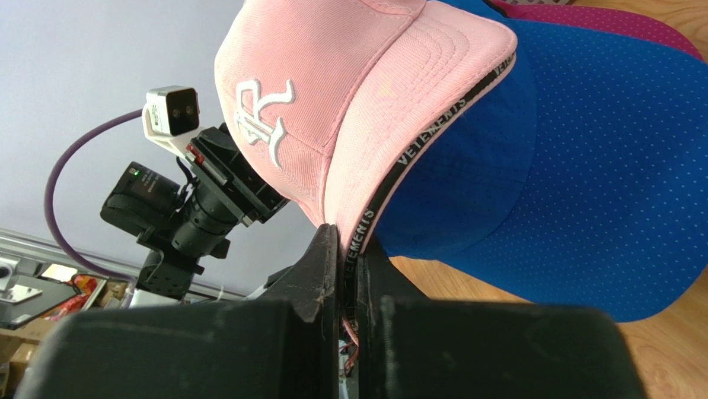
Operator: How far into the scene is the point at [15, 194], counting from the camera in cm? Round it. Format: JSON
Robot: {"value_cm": 71}
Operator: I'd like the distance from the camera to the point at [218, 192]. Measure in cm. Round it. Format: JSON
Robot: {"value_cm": 36}
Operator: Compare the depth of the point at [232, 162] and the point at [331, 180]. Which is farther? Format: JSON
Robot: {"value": "point at [232, 162]"}
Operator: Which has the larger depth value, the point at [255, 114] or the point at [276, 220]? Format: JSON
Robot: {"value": "point at [276, 220]"}
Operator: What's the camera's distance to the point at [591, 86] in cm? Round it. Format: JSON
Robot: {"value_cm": 17}
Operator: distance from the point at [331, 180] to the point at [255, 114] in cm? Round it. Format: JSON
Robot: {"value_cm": 4}
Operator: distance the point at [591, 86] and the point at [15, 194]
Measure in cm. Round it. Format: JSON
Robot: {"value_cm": 92}
